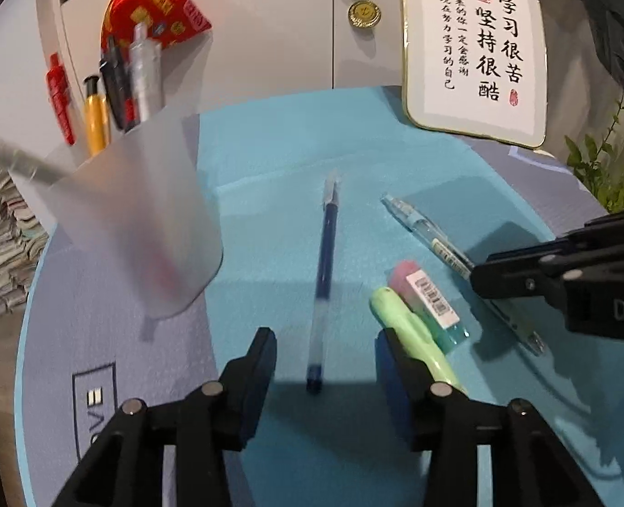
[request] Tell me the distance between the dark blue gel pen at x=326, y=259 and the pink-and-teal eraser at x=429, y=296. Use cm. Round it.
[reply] I'd say 6 cm.
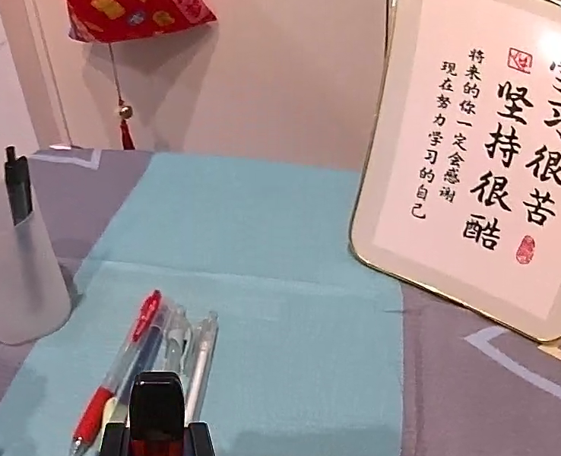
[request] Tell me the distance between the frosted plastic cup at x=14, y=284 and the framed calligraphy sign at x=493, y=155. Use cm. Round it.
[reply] I'd say 34 cm.
